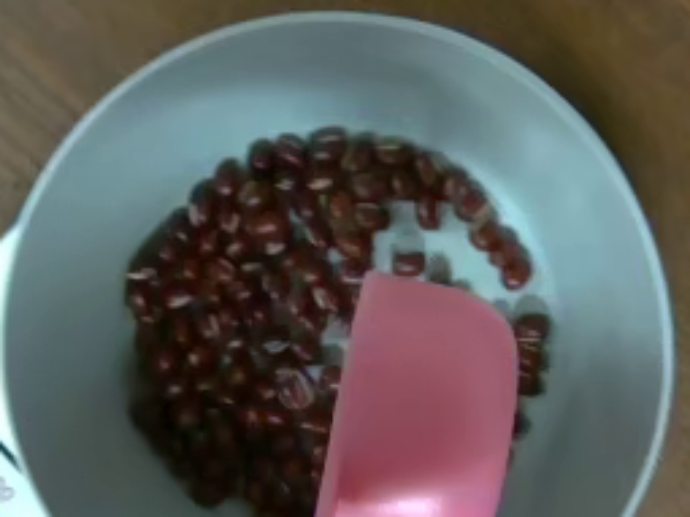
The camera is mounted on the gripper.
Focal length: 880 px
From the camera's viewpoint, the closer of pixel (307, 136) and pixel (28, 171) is pixel (307, 136).
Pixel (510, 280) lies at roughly 19.1 cm from the camera.
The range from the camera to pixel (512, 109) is 16.5 cm.
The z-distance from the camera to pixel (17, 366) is 16.1 cm.
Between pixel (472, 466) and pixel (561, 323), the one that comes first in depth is pixel (472, 466).
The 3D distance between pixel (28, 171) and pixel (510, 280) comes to 13.9 cm.
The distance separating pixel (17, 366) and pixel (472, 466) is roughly 8.9 cm.
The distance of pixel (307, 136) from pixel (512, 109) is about 5.0 cm.
